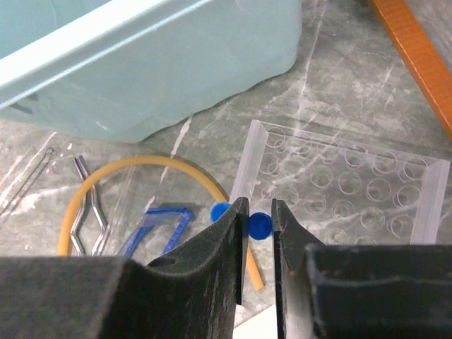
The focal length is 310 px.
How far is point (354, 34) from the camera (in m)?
0.250
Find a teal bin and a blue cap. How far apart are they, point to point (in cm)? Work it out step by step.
Teal bin: pixel (97, 70), depth ~ 13.8 cm
Blue cap: pixel (259, 222), depth ~ 15.4 cm
Gap in the image plane ~ 10.2 cm
Depth gap = 15.4 - 13.8 = 1.6 cm
Total distance = sqrt(gap in the image plane**2 + depth gap**2) = sqrt(10.2**2 + 1.6**2) = 10.3 cm
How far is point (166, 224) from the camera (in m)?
0.253
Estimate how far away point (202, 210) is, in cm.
24.9
